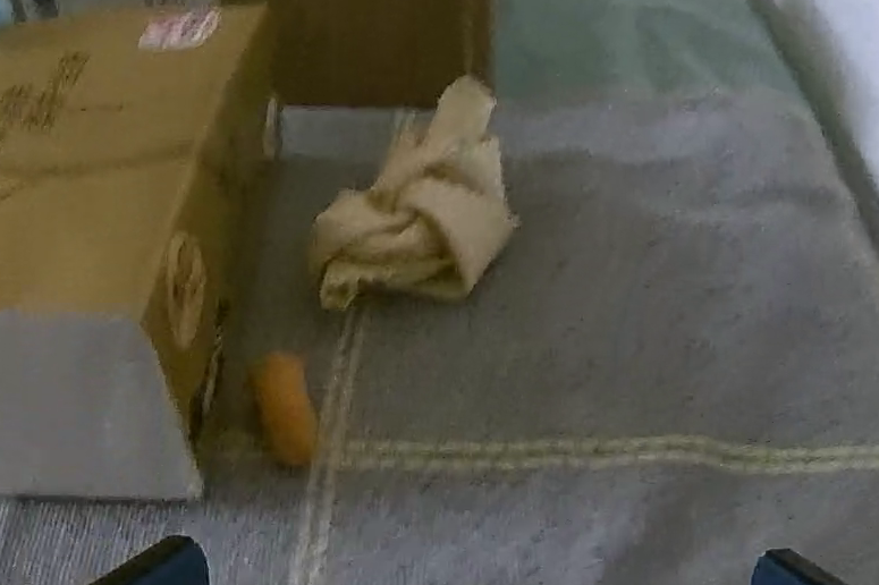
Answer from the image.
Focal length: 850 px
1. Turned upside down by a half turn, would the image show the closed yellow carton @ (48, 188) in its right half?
yes
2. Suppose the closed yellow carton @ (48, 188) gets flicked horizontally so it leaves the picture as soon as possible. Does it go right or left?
left
